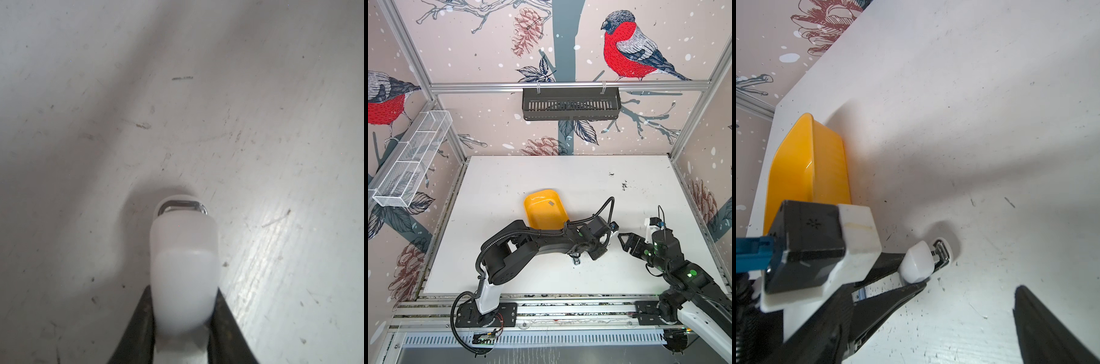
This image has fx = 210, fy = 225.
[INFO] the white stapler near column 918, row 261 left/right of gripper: left
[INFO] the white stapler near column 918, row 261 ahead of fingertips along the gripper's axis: 66 millimeters
